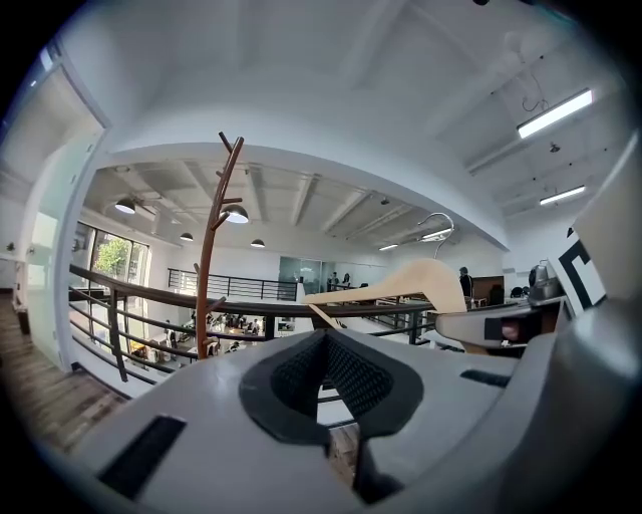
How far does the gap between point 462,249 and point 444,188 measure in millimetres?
4560

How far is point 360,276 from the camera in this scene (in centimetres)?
677.7

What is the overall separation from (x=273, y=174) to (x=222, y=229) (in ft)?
12.519

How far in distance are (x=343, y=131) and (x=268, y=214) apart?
520.5 cm

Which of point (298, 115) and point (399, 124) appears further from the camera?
point (399, 124)

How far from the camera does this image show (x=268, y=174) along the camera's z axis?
3511 mm

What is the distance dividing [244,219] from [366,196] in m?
3.113

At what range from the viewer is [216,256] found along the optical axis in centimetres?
560.8

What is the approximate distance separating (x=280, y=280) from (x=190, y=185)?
4.826 metres

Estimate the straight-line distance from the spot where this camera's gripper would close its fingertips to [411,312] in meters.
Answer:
1.513

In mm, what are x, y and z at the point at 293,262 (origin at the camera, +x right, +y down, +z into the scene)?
(-1295, 340, 6627)

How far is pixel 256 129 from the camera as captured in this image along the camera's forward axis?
1.024 m

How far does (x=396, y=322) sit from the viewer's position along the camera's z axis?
2.980 metres

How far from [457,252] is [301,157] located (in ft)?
21.124

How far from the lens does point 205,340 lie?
382mm

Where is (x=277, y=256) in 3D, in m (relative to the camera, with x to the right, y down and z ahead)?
(-1.955, 0.071, 6.382)

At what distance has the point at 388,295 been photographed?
198 mm

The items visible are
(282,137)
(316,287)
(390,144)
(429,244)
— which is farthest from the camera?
(316,287)

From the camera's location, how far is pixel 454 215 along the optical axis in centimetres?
174.3

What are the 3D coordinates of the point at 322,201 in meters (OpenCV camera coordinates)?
(-0.004, -1.759, 4.801)

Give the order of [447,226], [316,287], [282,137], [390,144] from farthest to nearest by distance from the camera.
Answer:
[316,287]
[447,226]
[390,144]
[282,137]

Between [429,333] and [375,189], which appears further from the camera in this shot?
[375,189]

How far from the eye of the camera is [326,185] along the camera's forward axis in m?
3.917

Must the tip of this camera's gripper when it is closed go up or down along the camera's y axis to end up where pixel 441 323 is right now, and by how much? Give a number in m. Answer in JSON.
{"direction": "down", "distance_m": 0.021}

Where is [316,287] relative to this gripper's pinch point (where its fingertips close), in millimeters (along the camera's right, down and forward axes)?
(-292, 1465, 6785)

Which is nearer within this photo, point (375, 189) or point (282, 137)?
point (282, 137)

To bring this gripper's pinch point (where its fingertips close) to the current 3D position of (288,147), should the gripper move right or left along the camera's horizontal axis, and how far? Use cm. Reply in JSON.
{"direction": "left", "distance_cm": 28.9}
